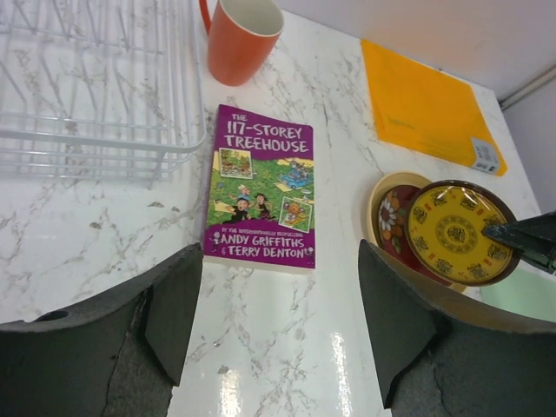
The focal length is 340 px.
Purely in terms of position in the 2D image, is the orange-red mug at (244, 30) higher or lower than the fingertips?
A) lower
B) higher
B
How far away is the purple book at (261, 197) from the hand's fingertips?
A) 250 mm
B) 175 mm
A
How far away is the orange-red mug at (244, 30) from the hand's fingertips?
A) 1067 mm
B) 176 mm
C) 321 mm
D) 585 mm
C
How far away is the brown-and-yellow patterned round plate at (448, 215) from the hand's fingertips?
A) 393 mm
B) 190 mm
A
